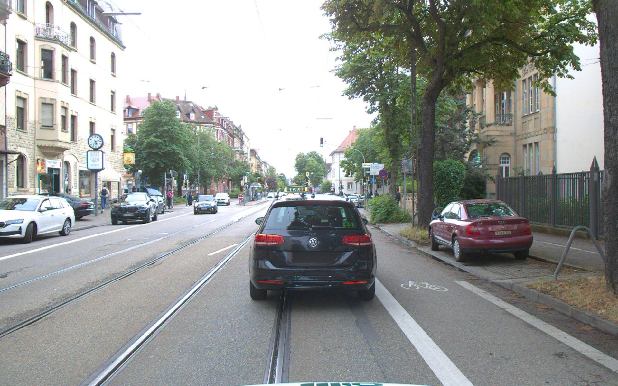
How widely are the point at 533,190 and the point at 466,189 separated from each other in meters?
16.0

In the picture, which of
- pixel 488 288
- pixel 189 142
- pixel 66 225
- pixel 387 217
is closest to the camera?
pixel 488 288

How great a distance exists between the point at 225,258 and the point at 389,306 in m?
5.88

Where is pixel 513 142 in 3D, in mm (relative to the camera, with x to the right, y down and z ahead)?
(13436, -3058, 34928)

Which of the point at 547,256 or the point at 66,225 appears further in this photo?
the point at 66,225

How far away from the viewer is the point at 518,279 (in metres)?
8.99

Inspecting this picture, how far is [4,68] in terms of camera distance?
95.5 feet

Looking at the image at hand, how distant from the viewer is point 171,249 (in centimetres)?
1385

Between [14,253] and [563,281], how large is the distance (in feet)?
42.3

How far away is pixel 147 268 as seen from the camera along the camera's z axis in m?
10.3

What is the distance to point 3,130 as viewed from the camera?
30.6 m

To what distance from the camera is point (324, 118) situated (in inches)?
2068

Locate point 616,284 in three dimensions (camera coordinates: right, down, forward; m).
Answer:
(4.14, 1.23, 7.10)

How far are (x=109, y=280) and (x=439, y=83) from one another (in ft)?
45.6

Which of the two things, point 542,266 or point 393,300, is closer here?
point 393,300

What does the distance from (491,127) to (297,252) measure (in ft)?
102

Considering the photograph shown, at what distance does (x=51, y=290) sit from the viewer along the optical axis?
8.05m

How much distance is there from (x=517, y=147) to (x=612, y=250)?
29.3 metres

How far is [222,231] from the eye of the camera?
20.2 m

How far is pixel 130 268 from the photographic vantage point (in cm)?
1045

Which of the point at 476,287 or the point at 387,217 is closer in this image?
the point at 476,287

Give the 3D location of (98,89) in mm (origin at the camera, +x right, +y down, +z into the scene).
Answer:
(-18918, -8387, 45706)

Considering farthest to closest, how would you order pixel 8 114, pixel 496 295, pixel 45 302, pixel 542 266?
1. pixel 8 114
2. pixel 542 266
3. pixel 496 295
4. pixel 45 302
